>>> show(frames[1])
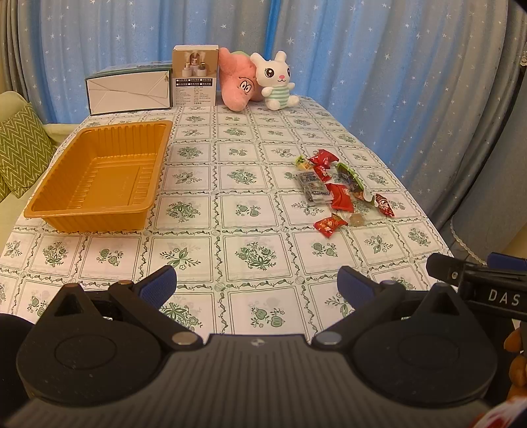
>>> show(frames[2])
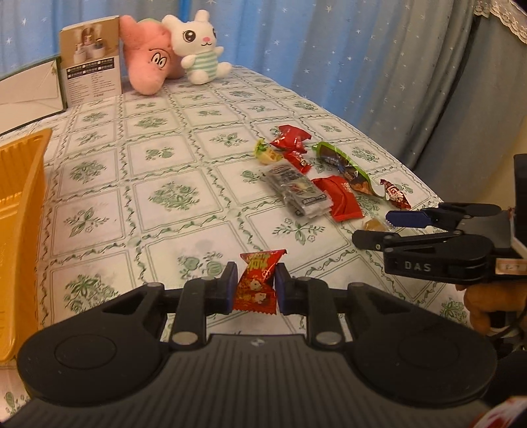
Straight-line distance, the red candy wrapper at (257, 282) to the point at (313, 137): 31 cm.
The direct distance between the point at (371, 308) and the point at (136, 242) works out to 20 cm.
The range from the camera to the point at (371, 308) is 7 cm.
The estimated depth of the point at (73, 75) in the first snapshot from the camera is 86 cm.
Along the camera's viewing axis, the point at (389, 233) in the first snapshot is 38 cm out.
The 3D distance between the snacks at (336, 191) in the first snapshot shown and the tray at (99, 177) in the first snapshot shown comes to 44 cm.
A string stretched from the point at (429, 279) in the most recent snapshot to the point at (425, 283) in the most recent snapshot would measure 10 cm.
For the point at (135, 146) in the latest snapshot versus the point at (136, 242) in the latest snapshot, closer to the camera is the point at (136, 242) in the latest snapshot.
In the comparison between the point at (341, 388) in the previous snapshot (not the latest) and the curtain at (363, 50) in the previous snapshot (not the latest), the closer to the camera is the point at (341, 388) in the previous snapshot (not the latest).
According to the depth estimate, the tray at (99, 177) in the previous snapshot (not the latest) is 40 cm from the camera.
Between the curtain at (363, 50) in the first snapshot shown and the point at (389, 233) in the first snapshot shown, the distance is 81 cm.
